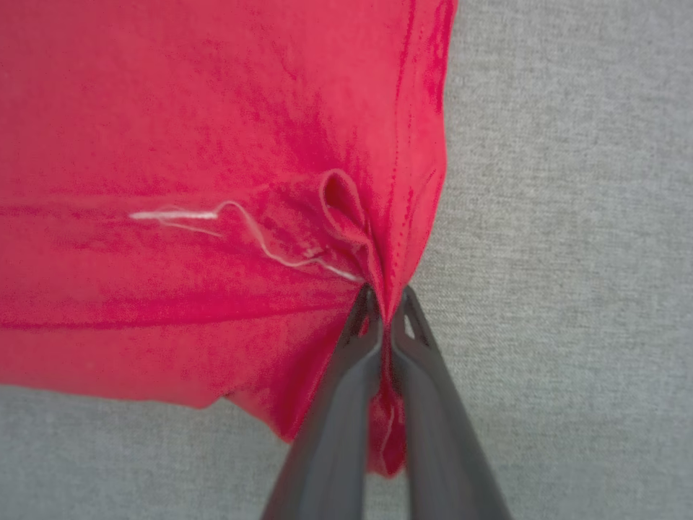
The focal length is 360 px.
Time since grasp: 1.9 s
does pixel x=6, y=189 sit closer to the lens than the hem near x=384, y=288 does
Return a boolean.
false

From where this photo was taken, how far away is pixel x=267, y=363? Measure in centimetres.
Looks like 11.8 centimeters.

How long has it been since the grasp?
1.9 seconds

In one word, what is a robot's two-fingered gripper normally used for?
Grasping

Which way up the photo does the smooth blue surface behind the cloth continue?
It's grey and woven-looking, not smooth blue.

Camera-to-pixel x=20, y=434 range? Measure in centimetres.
Looks like 13.1 centimeters.

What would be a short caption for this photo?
Gripper pinching red fabric

